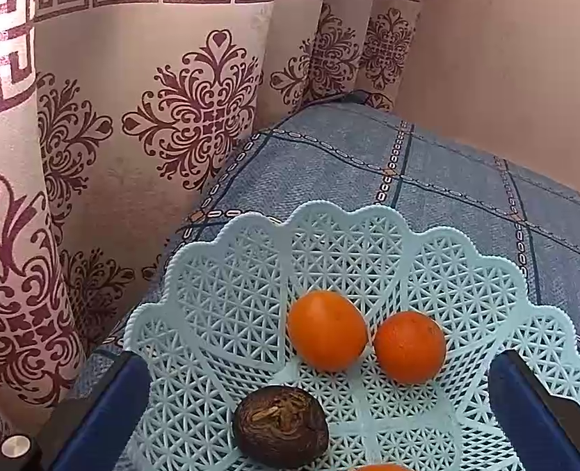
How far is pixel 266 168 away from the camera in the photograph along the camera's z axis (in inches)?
13.47

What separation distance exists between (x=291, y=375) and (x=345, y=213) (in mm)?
92

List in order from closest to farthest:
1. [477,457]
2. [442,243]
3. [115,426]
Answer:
[115,426]
[477,457]
[442,243]

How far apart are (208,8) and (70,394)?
256 millimetres

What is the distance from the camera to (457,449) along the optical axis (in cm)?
18.5

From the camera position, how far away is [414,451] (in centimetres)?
18.0

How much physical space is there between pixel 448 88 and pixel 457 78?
3.7 cm

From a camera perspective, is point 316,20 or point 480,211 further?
point 316,20

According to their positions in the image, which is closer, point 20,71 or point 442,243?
point 20,71

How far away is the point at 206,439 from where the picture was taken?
0.526 feet

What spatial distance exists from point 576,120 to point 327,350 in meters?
1.07

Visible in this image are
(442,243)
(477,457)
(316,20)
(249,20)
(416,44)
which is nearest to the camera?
(477,457)

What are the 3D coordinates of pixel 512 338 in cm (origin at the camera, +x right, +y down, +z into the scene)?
(12.2, 5.7, 20.8)

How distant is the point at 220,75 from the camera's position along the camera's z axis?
1.008 feet

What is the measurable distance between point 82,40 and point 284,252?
0.20 meters

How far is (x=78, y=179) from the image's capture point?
0.30 meters

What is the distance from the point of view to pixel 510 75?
925 millimetres

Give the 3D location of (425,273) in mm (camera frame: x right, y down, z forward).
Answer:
(78, 22, 239)

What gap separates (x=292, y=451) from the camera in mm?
157

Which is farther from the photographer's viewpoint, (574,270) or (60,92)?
(574,270)

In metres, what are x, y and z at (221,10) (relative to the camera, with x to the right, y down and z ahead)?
(-0.051, -0.160, 0.272)

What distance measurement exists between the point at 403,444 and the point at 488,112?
1032 millimetres

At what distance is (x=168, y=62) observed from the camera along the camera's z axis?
0.28 m
